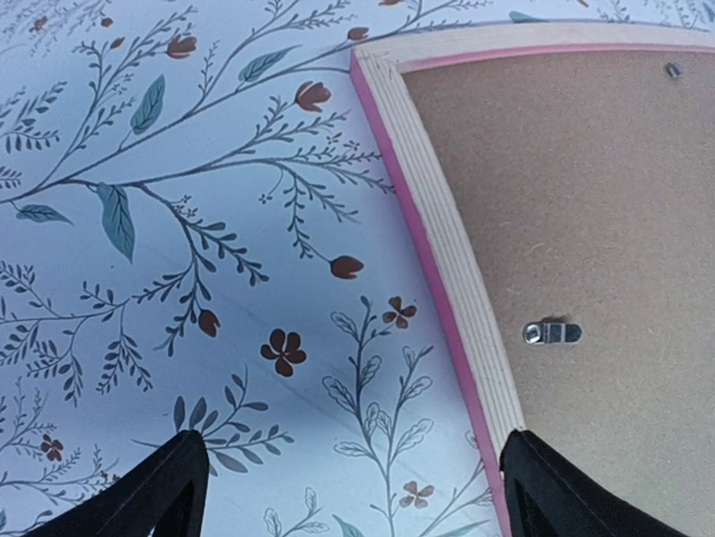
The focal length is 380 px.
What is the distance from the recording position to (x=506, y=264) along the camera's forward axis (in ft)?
0.479

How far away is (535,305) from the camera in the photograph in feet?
0.474

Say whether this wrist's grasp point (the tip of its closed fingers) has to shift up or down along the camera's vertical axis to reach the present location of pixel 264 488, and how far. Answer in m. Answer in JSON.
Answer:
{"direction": "down", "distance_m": 0.037}

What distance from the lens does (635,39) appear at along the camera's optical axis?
0.523ft

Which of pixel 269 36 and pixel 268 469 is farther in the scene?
pixel 269 36

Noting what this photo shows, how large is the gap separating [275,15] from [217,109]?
59 mm

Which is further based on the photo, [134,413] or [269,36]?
[269,36]

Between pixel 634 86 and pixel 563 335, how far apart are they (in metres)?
0.154

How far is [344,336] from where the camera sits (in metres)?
0.140

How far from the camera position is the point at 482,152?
0.151m

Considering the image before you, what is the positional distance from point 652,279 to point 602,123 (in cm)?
8.3

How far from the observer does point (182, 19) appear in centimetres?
15.5

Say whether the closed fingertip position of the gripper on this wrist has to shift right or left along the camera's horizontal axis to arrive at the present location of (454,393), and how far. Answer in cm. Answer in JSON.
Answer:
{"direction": "right", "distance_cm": 3.9}

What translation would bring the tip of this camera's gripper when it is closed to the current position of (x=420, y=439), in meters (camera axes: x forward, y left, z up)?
(0.042, -0.026, -0.016)

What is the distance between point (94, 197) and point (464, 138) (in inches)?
6.48

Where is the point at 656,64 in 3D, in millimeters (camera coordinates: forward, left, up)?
(169, -196, 129)

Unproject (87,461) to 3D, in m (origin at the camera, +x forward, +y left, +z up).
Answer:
(0.126, 0.119, -0.089)

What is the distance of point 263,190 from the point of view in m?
0.145

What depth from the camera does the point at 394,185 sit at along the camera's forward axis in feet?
0.482

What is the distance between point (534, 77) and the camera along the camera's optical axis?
158 millimetres

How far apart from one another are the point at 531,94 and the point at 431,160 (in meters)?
0.071

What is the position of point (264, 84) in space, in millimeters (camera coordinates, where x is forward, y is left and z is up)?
(151, 39, 78)

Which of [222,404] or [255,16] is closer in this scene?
[222,404]

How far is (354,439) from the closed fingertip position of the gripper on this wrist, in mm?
44

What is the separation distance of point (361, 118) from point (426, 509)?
0.539 feet
